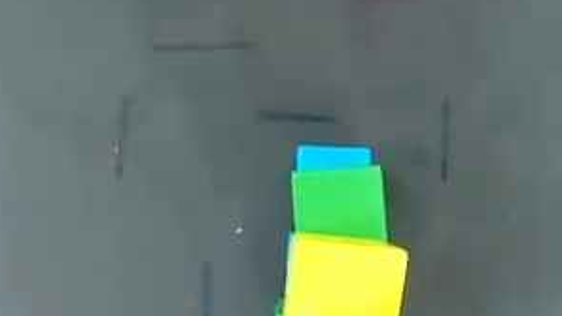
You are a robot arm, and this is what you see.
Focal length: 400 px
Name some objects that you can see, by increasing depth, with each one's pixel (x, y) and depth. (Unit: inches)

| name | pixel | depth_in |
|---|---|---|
| green cube | [347, 203] | 5.2 |
| blue cube | [309, 158] | 6.3 |

